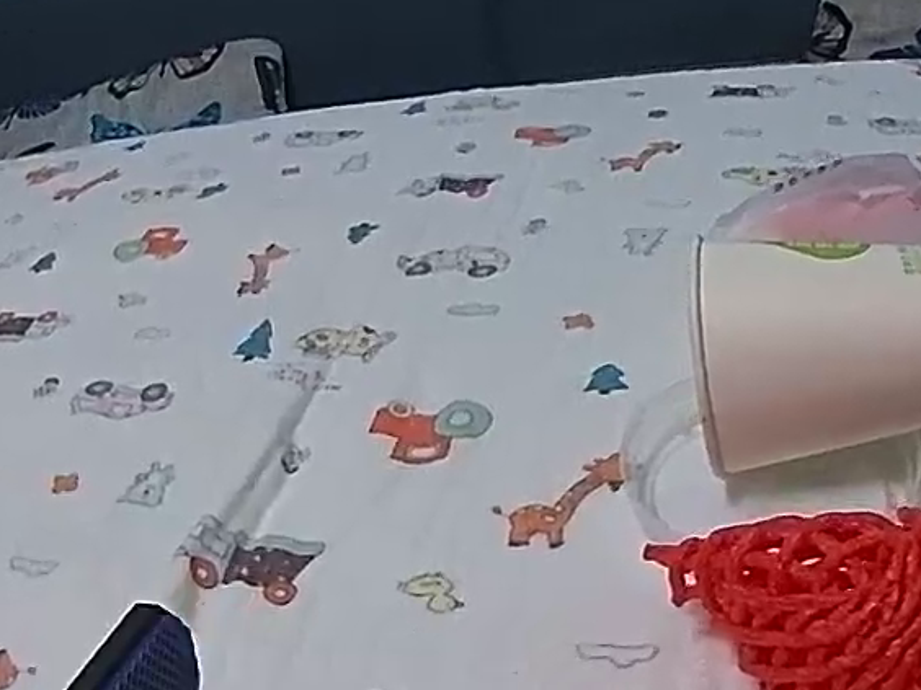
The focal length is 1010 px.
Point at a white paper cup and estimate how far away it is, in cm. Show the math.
Pixel: (818, 343)
Edges: (825, 244), (849, 445)
Span in pixels = sqrt((849 - 825)^2 + (445 - 244)^2) = 202 px
Actual span: about 5.9 cm
Depth = focal length * actual span / span in pixels = 1010 * 5.9 / 202 = 29.5 cm
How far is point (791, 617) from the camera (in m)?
0.219
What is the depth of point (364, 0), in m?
1.346
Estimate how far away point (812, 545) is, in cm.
22.6
